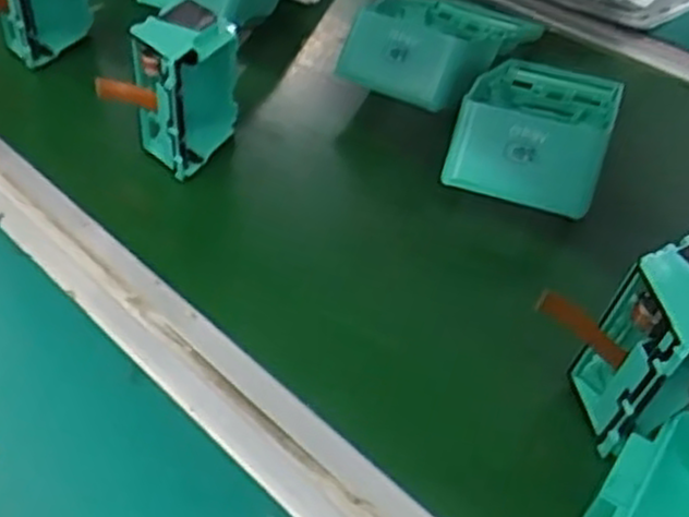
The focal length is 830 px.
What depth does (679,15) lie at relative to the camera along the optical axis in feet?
2.243

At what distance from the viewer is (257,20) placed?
0.589 meters

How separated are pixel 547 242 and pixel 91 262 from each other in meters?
0.228

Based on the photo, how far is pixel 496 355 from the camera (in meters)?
0.458

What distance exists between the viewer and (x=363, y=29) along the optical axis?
0.525 m

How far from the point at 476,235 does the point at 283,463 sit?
18.3 centimetres

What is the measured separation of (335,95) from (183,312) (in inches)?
8.38

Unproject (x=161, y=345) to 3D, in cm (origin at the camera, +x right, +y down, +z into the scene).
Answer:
(-7.9, 3.7, 36.3)

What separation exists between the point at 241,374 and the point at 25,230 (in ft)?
0.468

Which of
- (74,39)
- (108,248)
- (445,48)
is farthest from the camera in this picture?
(74,39)

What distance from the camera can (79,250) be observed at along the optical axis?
15.97 inches

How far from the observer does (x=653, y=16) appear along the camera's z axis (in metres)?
0.649

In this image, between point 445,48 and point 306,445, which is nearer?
point 306,445

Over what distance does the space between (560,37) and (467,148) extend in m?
0.260

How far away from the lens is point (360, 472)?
12.33 inches

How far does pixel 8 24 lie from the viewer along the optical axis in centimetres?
54.8

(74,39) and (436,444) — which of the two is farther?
(74,39)

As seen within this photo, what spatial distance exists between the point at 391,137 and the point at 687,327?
249 mm

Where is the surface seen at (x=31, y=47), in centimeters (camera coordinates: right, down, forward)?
(-20.0, -13.5, 54.2)

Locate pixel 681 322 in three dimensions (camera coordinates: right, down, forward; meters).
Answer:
(0.116, 0.022, 0.283)

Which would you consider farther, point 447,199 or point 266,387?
point 447,199

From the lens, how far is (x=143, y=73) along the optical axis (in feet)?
1.464

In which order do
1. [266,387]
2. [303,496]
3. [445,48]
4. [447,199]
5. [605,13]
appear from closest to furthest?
[303,496] → [266,387] → [447,199] → [445,48] → [605,13]
